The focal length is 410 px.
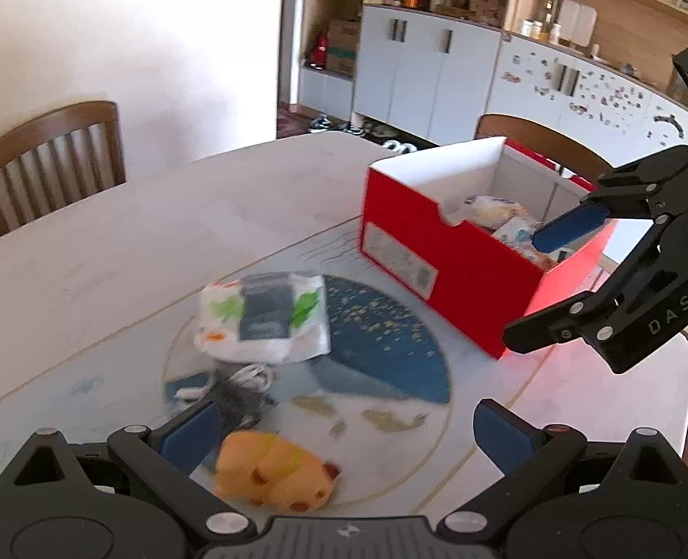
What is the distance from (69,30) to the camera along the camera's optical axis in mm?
748

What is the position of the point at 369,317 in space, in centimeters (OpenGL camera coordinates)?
(2.5, -3.6, -39.0)

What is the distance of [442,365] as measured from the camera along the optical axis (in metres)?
0.351

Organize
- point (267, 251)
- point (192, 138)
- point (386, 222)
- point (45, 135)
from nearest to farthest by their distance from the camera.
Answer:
point (386, 222)
point (267, 251)
point (45, 135)
point (192, 138)

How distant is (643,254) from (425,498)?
21.4 centimetres

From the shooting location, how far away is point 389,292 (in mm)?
420

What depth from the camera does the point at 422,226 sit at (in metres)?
0.377

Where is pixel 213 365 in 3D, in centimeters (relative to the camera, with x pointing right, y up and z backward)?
(-11.2, -7.2, -32.8)

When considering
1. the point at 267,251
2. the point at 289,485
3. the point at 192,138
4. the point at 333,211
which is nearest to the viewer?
the point at 289,485

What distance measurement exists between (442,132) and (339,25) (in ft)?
3.692

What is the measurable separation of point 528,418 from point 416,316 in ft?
0.487

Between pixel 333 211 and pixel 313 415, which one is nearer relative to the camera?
pixel 313 415

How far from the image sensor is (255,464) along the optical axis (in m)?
0.218

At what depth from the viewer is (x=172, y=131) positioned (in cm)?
117.5

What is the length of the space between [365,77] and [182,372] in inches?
104.81

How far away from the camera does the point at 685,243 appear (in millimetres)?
121

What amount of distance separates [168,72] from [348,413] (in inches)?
46.77

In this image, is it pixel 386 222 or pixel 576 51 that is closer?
pixel 386 222

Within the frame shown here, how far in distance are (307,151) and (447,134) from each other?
73.27 inches

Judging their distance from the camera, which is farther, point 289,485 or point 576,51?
point 576,51

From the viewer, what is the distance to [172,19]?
95.1 centimetres

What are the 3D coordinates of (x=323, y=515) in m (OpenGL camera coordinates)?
(-0.014, -0.158, -0.239)

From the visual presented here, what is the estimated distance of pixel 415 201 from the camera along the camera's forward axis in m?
0.372
